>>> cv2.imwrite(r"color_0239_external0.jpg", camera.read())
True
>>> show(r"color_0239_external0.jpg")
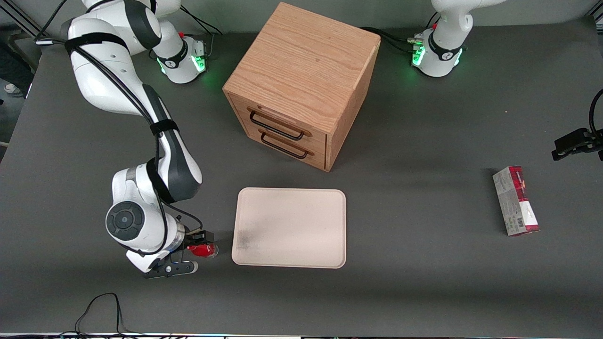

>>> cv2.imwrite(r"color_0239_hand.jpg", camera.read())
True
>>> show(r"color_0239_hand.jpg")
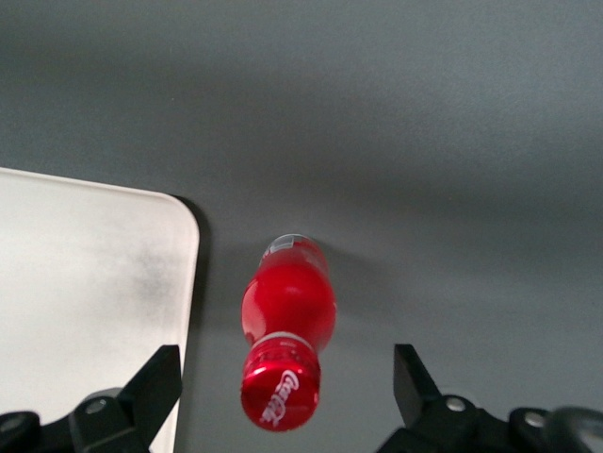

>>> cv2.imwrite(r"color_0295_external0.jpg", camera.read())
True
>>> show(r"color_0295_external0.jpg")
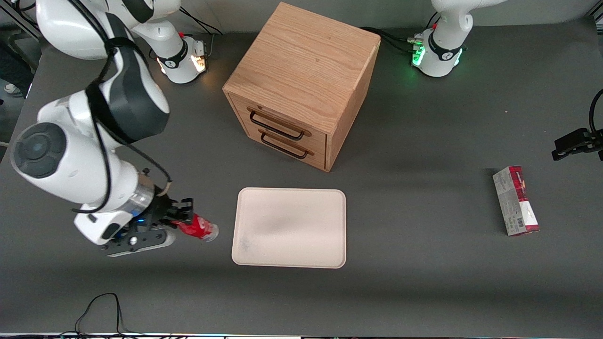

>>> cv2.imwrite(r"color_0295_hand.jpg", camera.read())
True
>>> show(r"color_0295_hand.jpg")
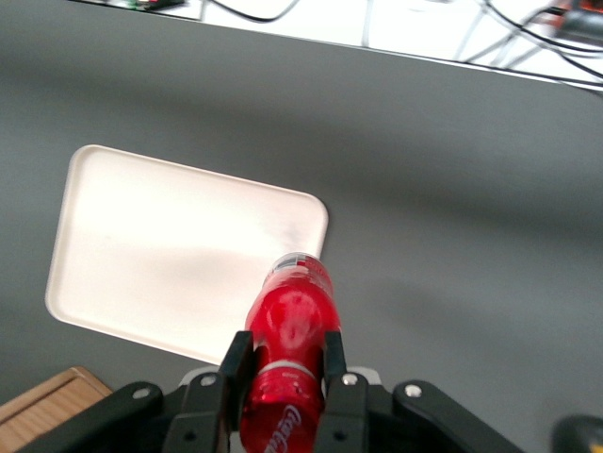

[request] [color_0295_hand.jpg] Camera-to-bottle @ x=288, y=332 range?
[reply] 0.146 m or so.
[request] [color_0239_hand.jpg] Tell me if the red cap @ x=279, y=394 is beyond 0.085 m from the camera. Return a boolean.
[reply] true
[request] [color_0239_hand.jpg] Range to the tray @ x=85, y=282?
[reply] The depth is 0.292 m.
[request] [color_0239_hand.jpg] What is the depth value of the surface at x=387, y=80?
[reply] Its depth is about 0.282 m.
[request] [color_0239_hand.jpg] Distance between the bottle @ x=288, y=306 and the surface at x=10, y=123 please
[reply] It's about 0.267 m.
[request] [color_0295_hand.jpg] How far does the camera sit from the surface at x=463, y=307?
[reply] Around 0.492 m.
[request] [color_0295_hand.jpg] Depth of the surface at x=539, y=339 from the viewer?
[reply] It's 0.485 m away.
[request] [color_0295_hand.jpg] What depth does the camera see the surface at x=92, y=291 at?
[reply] 0.534 m.
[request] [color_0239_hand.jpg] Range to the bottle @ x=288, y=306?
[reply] It's roughly 0.173 m from the lens.
